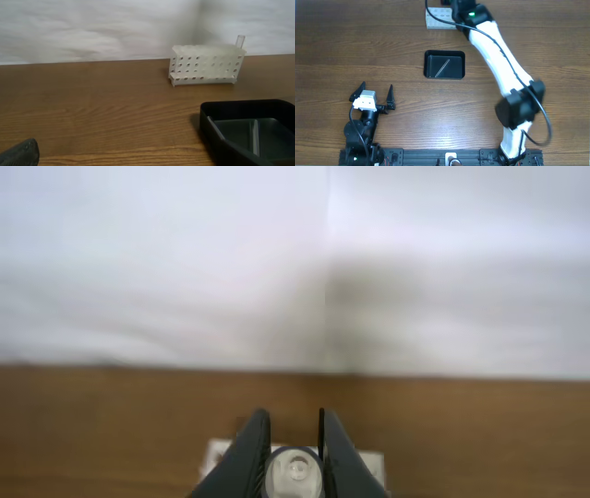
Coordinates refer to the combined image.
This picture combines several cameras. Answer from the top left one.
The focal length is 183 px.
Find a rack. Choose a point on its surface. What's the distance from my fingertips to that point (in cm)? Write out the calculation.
Where the fingertips would meet: at (126, 150), depth ≈ 9.6 cm
Rack: at (205, 65), depth ≈ 47.0 cm
Ahead = object depth − fingertip depth = 47.0 − 9.6 = 37.4 cm
Right of the fingertips ≈ 20.7 cm
Down from the fingertips ≈ -8.3 cm
Straight-line distance = √(ahead² + right² + down²) = √(37.4² + 20.7² + (-8.3)²) = 43.5 cm
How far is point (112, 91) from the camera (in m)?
0.463
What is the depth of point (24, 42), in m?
0.577
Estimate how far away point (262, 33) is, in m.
0.639
